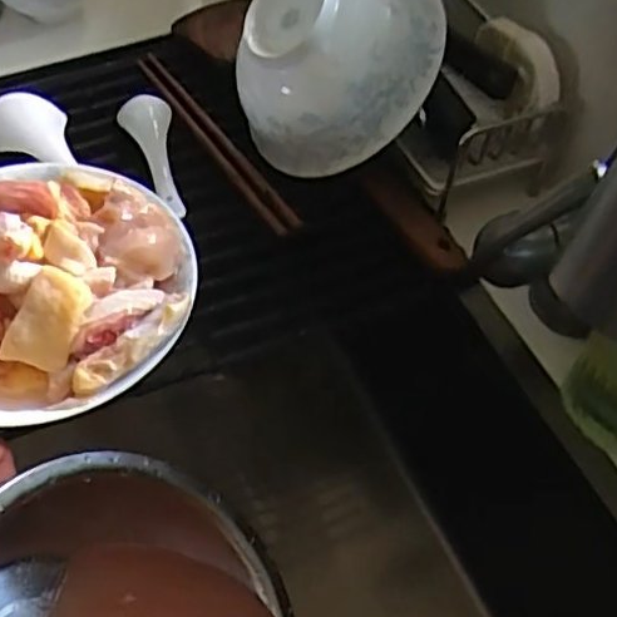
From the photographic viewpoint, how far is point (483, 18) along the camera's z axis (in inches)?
23.35

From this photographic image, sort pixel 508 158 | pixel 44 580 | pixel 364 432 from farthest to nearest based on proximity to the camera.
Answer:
pixel 364 432, pixel 508 158, pixel 44 580

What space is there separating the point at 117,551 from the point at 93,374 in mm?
191

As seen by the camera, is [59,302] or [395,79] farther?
[395,79]

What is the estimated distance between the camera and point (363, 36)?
518mm

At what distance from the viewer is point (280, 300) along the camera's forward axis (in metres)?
0.511

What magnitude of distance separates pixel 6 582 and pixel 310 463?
26.9cm

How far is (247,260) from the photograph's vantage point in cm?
52.9

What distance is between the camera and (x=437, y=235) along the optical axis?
53.6cm

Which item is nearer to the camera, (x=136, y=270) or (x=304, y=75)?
(x=136, y=270)

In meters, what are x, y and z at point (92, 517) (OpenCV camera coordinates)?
(-0.147, 0.141, 0.494)

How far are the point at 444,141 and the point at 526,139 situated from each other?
0.060 m

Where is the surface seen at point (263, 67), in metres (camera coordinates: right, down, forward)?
(-0.031, -0.156, 0.530)

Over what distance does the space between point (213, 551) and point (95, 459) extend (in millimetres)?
122

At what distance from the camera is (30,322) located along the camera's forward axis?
40.9cm

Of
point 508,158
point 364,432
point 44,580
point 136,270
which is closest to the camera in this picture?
point 136,270

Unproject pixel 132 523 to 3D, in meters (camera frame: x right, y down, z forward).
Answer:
(-0.121, 0.148, 0.503)

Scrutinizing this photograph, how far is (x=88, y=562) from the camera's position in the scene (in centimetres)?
52.3

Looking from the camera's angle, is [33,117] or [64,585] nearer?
[64,585]

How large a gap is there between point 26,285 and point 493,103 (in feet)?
1.051

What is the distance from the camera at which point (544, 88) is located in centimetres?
53.2

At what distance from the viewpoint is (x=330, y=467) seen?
2.120 ft

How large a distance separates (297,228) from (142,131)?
148 mm
